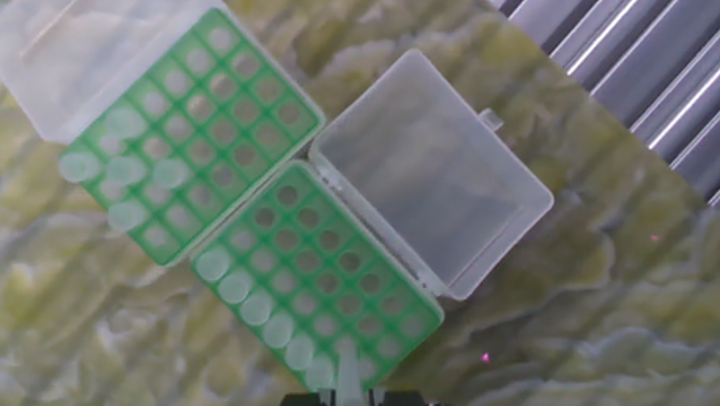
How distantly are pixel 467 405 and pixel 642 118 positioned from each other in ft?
0.807

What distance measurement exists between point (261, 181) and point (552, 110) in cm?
23.3

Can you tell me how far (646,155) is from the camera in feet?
1.673

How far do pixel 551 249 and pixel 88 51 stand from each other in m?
0.363

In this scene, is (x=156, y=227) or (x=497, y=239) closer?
(x=156, y=227)

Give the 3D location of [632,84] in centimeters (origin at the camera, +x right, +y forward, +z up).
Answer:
(19.5, 50.8, 8.5)

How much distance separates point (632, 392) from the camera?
1.735ft

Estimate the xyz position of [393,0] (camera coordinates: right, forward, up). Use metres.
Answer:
(0.024, 0.503, 0.143)

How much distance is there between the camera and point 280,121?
0.383m

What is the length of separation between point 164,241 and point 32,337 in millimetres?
219

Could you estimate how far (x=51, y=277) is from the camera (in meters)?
0.533

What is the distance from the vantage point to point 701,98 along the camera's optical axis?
1.666ft

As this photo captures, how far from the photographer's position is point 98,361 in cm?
53.8

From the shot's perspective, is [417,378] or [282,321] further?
[417,378]

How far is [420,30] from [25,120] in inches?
11.53

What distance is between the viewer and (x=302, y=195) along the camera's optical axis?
0.387 m

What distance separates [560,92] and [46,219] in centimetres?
38.6

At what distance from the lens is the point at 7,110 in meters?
0.520

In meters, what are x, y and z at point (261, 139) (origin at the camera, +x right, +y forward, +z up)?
(-0.053, 0.384, 0.034)

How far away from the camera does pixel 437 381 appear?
1.748ft

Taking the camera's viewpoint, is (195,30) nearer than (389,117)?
Yes
